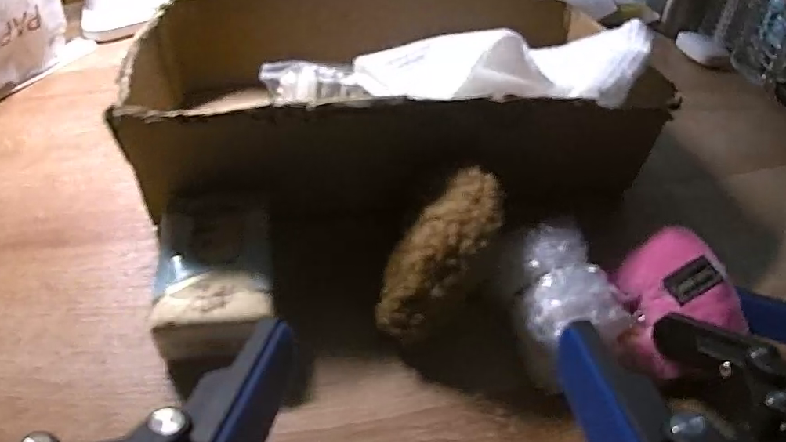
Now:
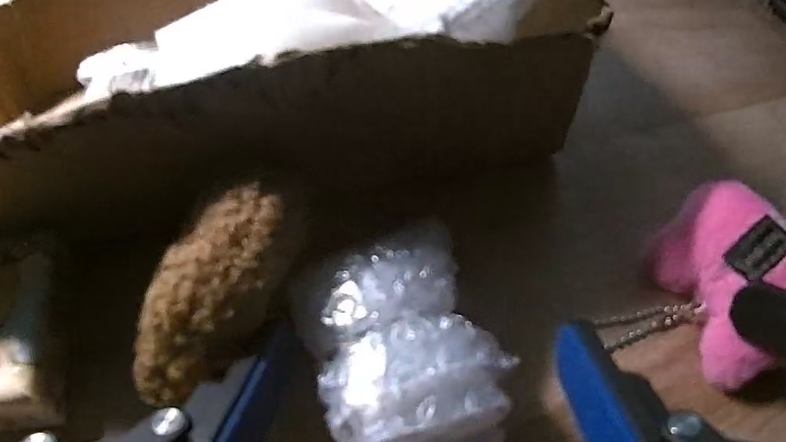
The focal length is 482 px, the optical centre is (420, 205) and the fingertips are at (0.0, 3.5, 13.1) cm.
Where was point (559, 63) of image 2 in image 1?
[647, 127]
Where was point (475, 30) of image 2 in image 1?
[611, 100]
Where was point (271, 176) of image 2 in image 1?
[482, 165]
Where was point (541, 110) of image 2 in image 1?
[624, 158]
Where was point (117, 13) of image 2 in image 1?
[287, 31]
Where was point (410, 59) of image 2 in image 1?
[574, 113]
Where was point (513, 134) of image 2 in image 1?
[604, 172]
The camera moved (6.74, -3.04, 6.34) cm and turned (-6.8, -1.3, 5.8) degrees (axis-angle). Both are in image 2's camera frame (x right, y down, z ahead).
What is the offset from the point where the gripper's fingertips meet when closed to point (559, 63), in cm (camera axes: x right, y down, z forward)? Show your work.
Same point in image 1: (647, 127)
Lens distortion: too large to triangulate
Depth by eye ≈ 14.4 cm
Right of the camera ≈ 4.4 cm
Down from the camera ≈ -4.5 cm
From the fingertips = (right, down, depth) − fingertips = (4.4, -4.5, 14.4) − (0.0, 3.5, 13.1) = (4.4, -8.0, 1.3) cm
Between the fingers? no
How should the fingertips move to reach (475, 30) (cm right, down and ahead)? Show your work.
Same point in image 1: (611, 100)
Lens distortion: too large to triangulate
Depth by eye ≈ 12.5 cm
Right of the camera ≈ 1.5 cm
Down from the camera ≈ -4.8 cm
From the fingertips = (right, down, depth) − fingertips = (1.5, -4.8, 12.5) − (0.0, 3.5, 13.1) = (1.5, -8.3, -0.6) cm
Between the fingers? no
